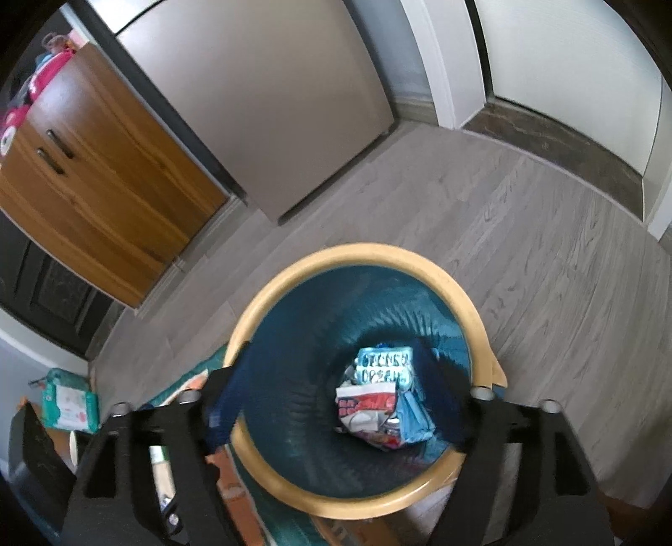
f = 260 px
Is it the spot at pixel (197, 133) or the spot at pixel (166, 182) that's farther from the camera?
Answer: Comparing the spot at pixel (166, 182) and the spot at pixel (197, 133), the more distant object is the spot at pixel (166, 182).
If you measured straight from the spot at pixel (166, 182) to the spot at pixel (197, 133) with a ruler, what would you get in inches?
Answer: The spot at pixel (166, 182) and the spot at pixel (197, 133) sit about 11.9 inches from each other.
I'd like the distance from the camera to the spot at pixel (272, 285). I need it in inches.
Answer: The estimated depth of the spot at pixel (272, 285) from the camera is 11.1 inches.
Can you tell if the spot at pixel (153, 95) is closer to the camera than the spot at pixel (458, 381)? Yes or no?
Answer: No.
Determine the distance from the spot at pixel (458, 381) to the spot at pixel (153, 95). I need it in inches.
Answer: The Euclidean distance from the spot at pixel (458, 381) to the spot at pixel (153, 95) measures 37.1 inches.
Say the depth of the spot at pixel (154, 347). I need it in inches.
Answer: The spot at pixel (154, 347) sits 30.7 inches from the camera.
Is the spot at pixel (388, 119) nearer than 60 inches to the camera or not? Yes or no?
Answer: Yes.
